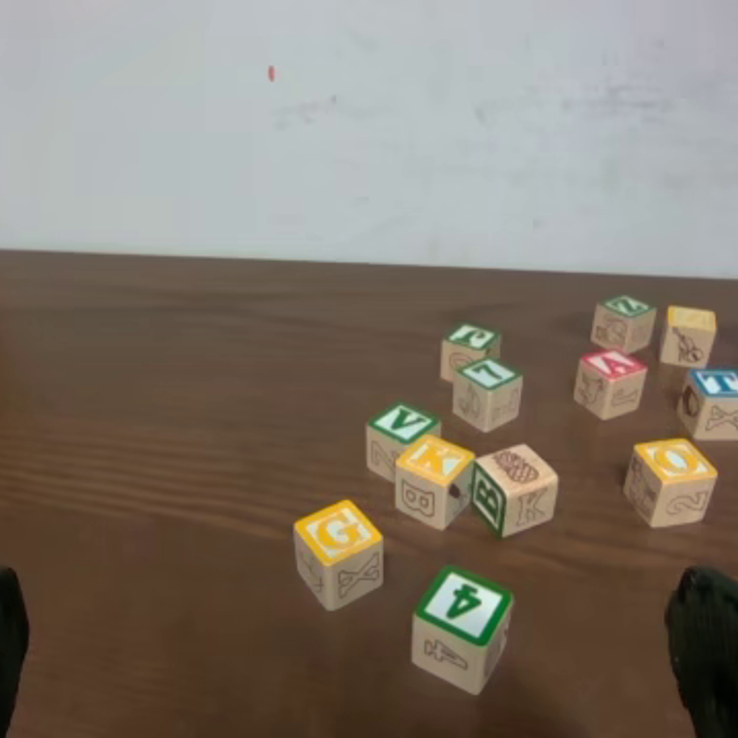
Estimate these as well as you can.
Operator: Is the tool tip left of the yellow-faced cube at (671, 480)?
Robot: Yes.
